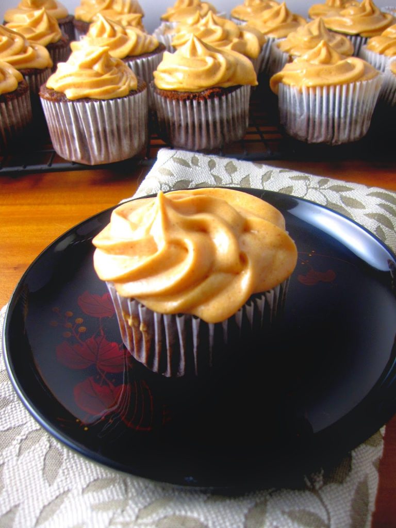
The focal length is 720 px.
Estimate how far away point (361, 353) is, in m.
0.27
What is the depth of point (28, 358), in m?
0.27
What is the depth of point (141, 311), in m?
0.26
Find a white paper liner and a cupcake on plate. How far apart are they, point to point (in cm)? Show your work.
White paper liner: pixel (192, 333), depth ≈ 25.8 cm
Cupcake on plate: pixel (194, 274), depth ≈ 24.6 cm
Offset across the image ≈ 2.1 cm
Depth offset = 25.8 − 24.6 = 1.2 cm
Straight-line distance = √(offset across the image² + depth offset²) = √(2.1² + 1.2²) = 2.4 cm
